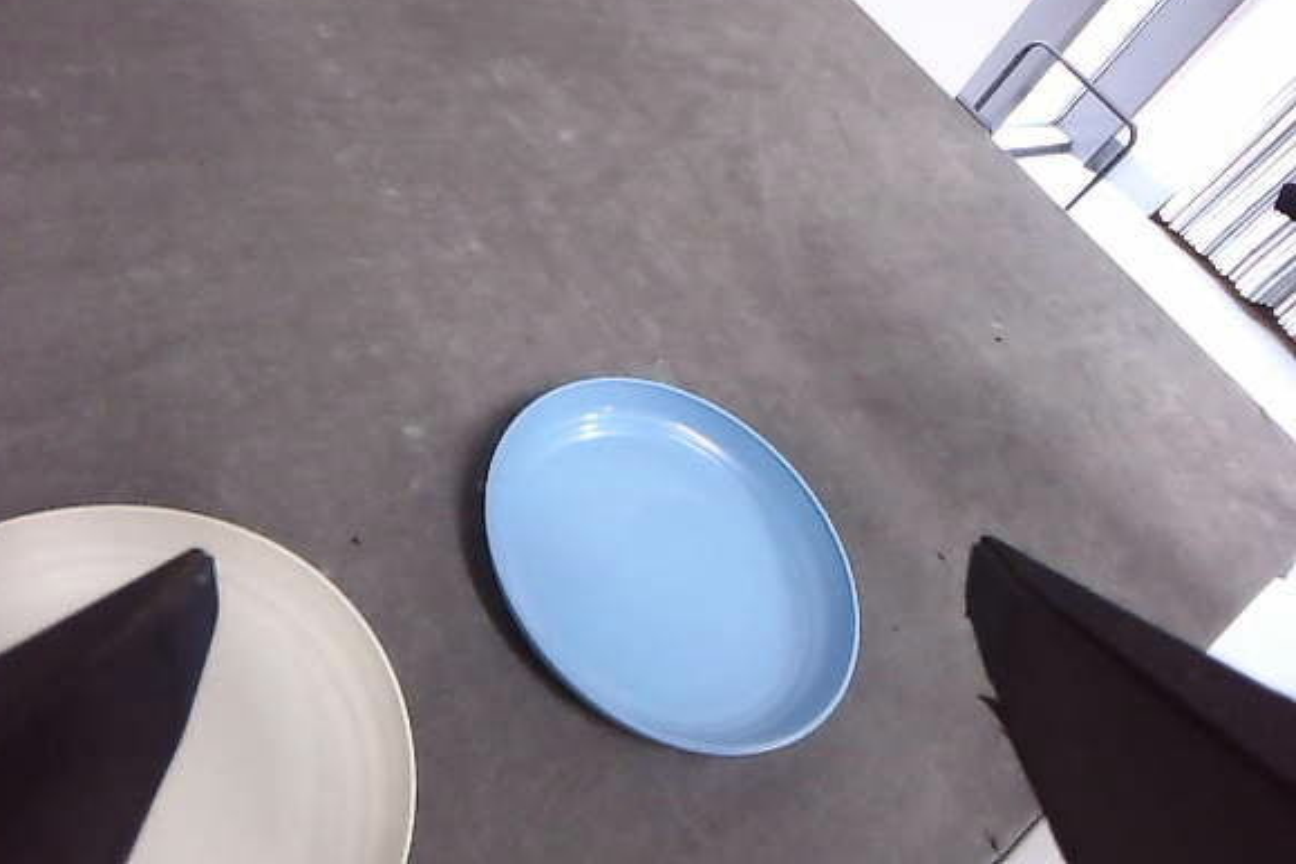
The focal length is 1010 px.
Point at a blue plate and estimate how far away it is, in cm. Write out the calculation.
Location: (670, 562)
Edge pixels: (516, 414), (823, 721)
Size in pixels = sqrt((823 - 516)^2 + (721 - 414)^2) = 434 px
True size: about 19.7 cm
Depth = focal length * true size / size in pixels = 1010 * 19.7 / 434 = 45.8 cm
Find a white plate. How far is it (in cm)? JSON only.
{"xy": [292, 708], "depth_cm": 38.5}
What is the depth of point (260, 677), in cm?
38.8
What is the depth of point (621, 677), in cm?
44.3
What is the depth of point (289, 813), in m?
0.361
